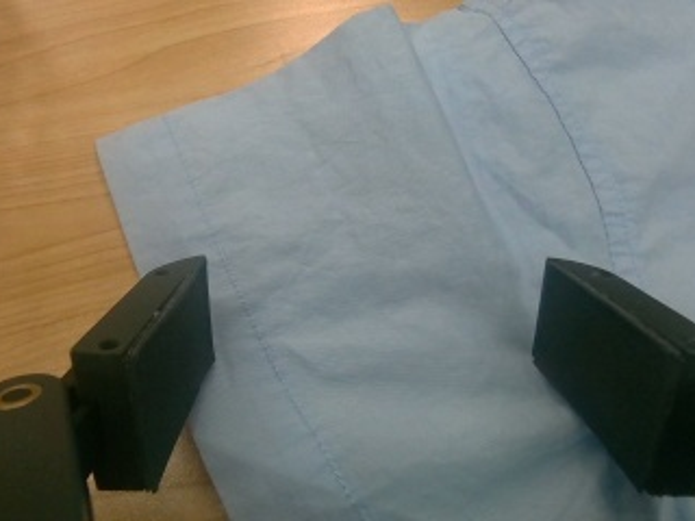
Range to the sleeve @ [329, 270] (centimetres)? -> 9.7 centimetres
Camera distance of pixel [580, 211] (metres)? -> 0.106 metres
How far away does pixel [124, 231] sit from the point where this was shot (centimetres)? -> 11.9 centimetres
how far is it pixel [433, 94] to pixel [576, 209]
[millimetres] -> 47 millimetres
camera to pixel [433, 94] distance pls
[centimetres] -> 12.5 centimetres
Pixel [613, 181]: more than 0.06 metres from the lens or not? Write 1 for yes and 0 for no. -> 1
